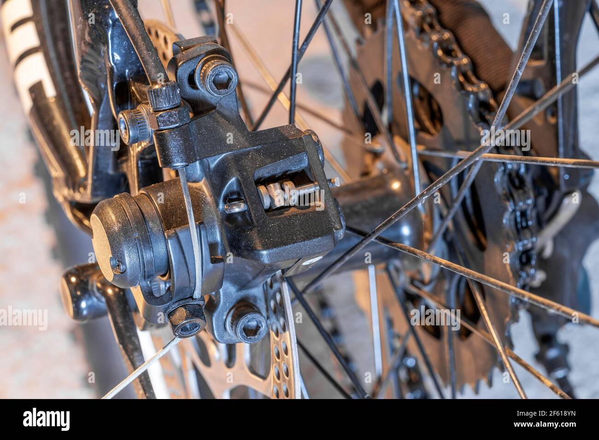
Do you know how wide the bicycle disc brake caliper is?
7.7cm
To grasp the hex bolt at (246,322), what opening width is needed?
1.2cm
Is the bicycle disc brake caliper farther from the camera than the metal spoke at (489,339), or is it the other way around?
The metal spoke
